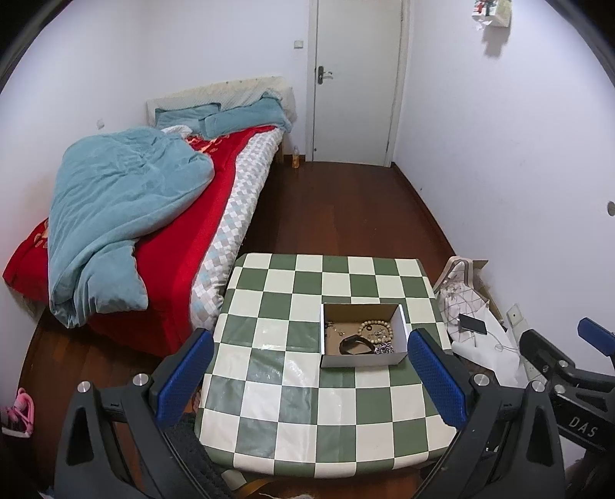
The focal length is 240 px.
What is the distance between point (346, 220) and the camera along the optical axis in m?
1.597

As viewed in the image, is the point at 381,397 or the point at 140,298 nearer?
the point at 381,397

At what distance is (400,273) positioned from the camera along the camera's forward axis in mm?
657

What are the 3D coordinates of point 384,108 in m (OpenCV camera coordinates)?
(0.739, -1.502, 1.892)

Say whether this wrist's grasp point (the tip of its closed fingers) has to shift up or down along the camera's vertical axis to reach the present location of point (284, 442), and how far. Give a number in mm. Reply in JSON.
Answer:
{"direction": "down", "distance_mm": 305}

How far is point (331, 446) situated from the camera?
1.106 feet

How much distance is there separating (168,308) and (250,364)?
27.5 cm

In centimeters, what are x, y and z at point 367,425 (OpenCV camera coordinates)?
(11.3, 32.1, 36.8)

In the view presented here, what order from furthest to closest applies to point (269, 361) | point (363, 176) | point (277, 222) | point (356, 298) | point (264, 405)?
point (363, 176) → point (277, 222) → point (356, 298) → point (269, 361) → point (264, 405)

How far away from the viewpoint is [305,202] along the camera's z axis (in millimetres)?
1755

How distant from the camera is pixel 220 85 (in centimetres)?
167.2

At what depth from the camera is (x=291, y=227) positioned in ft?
5.003

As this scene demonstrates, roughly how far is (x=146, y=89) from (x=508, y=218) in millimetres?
3231

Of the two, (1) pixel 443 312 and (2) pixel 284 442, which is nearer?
(2) pixel 284 442

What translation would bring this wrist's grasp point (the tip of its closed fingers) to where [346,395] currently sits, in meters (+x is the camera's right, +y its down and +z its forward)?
(0.076, 0.238, 0.284)

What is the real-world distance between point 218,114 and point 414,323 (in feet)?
7.001

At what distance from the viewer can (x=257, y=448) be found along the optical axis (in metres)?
0.328

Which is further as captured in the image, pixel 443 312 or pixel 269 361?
pixel 443 312

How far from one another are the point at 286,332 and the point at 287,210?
4.176 ft

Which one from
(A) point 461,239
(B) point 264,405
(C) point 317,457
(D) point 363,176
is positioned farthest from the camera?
(D) point 363,176

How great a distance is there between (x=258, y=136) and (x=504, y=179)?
155.5 cm

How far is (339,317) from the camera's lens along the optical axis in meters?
0.529

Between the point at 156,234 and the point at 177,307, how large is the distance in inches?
11.45

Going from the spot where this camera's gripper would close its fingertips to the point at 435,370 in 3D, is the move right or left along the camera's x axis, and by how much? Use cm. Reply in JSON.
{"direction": "right", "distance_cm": 5.3}

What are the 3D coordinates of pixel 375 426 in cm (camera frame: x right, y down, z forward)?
(12.9, 32.5, 36.4)

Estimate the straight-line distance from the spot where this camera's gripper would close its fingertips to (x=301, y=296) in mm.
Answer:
467

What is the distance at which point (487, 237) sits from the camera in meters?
0.960
